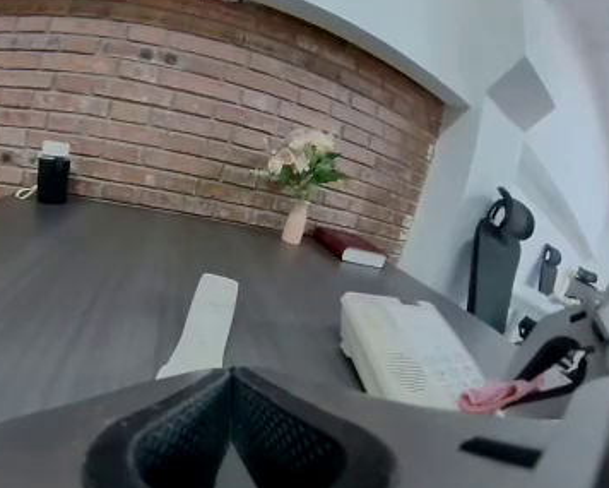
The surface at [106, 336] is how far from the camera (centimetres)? 18.8
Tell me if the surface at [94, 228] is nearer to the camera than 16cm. No
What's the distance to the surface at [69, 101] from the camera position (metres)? 0.450
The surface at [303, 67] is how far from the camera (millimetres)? 729
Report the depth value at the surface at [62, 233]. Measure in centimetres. 32.1
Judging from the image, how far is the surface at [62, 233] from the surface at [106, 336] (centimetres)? 29.4
